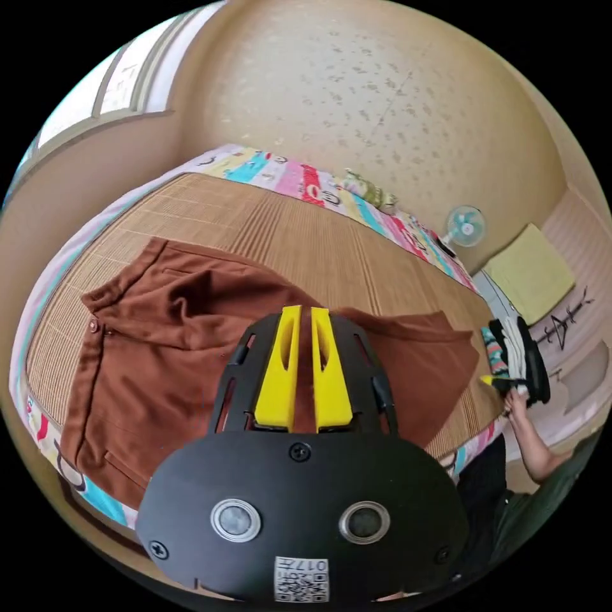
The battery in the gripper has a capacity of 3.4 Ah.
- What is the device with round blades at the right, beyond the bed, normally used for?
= Blowing air to cool people
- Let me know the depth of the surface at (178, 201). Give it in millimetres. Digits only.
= 429
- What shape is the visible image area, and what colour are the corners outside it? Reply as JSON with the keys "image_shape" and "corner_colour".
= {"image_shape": "circular", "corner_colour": "black"}
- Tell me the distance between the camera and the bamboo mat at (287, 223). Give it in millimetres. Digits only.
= 557
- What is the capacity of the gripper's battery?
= 3.4 Ah
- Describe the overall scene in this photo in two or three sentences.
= A garment is laid out on a mat-covered bed in a room with patterned wallpaper, seen through a round fisheye view. A black gripper with yellow fingers fills the lower foreground. At the right, a person's arm reaches in near some folded fabric, and a small fan stands beyond the bed.
